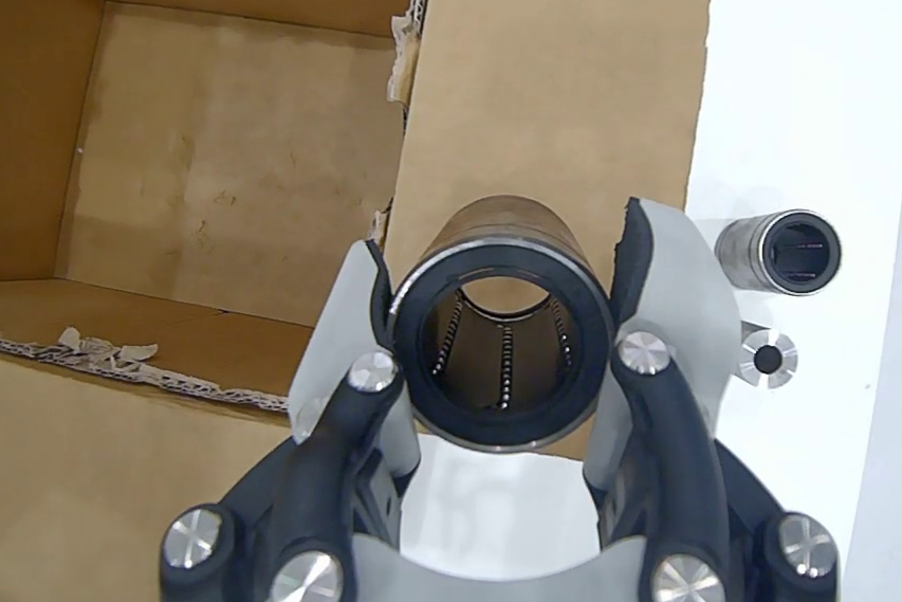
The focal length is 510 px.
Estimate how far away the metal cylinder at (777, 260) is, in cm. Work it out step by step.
True size ≈ 4.6 cm
Endpoints: (777, 213), (777, 291)
Size in the image = 291 - 213 = 78 px
Distance from the camera = focal length × true size / size in the image = 510 × 4.6 / 78 = 30.1 cm
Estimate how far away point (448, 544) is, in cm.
36.4
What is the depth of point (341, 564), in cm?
6.0
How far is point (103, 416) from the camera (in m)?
0.213
